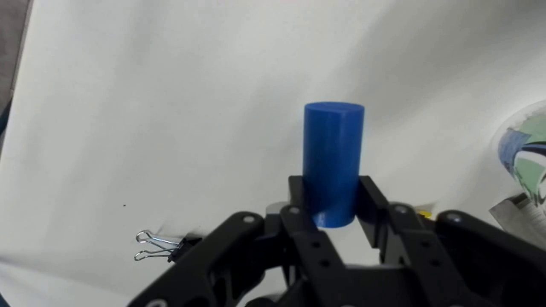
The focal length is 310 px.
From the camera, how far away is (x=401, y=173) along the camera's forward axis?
0.929ft

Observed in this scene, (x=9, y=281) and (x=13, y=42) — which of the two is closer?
(x=9, y=281)

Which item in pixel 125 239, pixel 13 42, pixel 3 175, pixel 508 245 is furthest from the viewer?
pixel 13 42

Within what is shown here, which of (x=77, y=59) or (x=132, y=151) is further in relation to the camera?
(x=132, y=151)

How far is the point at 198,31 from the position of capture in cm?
16.8

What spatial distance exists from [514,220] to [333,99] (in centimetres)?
25.6

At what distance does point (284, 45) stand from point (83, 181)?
0.565ft

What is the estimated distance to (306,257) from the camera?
0.09 metres

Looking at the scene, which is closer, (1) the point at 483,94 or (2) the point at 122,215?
(1) the point at 483,94

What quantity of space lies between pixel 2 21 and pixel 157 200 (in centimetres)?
88.9

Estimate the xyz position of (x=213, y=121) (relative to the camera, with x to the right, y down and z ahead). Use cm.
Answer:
(-4.2, -2.2, 21.1)

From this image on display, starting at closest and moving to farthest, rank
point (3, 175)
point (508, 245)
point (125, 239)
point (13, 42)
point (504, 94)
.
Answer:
point (508, 245)
point (3, 175)
point (504, 94)
point (125, 239)
point (13, 42)

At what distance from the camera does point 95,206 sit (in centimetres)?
24.8

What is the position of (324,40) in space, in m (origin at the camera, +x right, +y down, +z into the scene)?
(0.029, -0.067, 0.184)

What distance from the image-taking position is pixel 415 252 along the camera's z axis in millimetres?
94

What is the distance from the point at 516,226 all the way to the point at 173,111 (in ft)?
1.15

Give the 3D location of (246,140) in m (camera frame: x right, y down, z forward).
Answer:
(-0.021, -0.011, 0.227)

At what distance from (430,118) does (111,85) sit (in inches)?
8.80

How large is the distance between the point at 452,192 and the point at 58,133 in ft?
1.12

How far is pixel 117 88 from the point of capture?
18.2cm

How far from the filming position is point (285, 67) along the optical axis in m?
0.19

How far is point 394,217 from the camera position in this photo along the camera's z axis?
0.12 metres

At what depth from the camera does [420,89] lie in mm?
221
